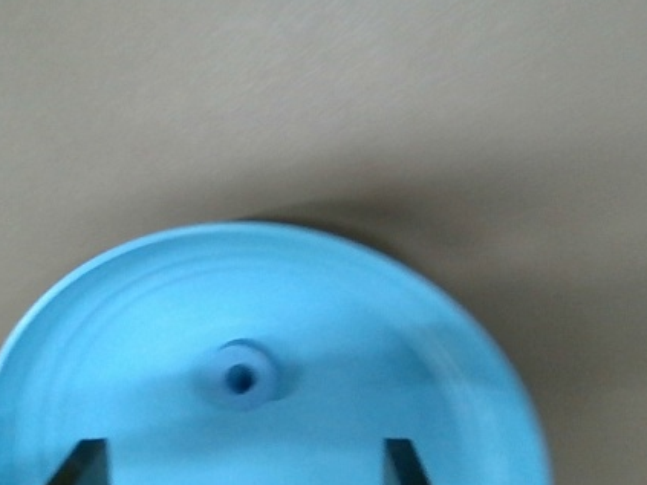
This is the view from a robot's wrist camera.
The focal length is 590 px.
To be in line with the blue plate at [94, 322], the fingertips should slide 6 cm to the left.
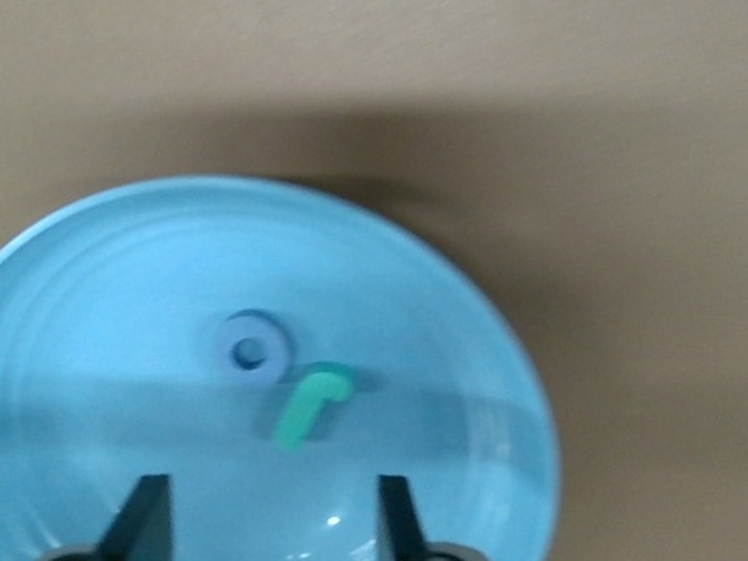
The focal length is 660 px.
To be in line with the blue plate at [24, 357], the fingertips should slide 8 cm to the left.
